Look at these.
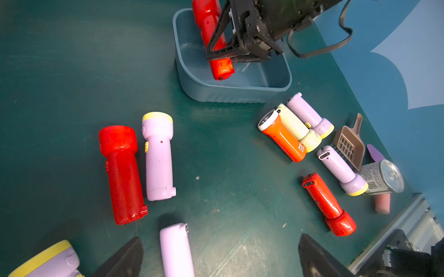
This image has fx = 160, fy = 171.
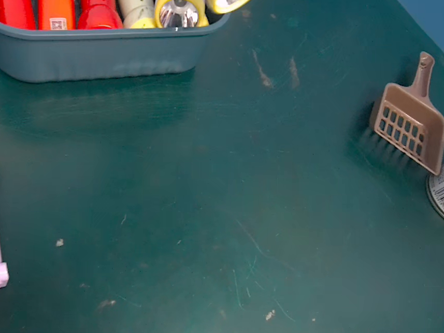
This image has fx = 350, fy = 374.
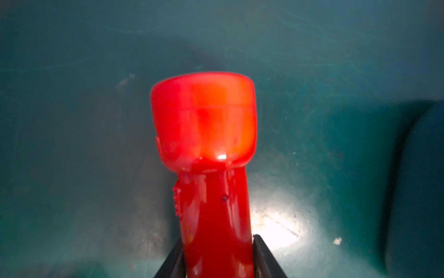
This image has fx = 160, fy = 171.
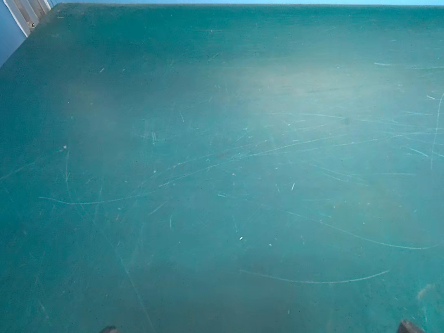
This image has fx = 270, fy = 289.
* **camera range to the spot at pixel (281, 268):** 153 millimeters
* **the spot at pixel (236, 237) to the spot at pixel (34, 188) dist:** 143 millimeters
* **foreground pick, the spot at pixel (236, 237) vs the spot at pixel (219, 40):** the spot at pixel (236, 237)
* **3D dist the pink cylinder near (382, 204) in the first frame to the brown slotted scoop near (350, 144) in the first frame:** 150 millimeters
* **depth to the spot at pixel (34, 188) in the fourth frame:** 205 millimeters
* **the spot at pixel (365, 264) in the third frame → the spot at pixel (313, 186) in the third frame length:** 78 millimeters
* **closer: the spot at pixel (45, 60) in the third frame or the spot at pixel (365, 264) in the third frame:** the spot at pixel (45, 60) in the third frame
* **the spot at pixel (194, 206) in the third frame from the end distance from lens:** 315 millimeters
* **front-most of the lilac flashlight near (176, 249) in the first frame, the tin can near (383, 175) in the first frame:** the lilac flashlight
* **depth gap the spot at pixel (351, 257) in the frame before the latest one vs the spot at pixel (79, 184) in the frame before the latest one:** 25 millimeters
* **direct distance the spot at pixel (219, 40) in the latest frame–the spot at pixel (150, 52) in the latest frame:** 70 millimeters
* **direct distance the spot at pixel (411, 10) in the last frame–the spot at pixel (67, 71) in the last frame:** 369 millimeters
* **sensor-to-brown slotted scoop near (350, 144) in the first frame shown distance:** 430 millimeters
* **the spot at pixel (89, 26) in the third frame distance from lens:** 85 millimeters
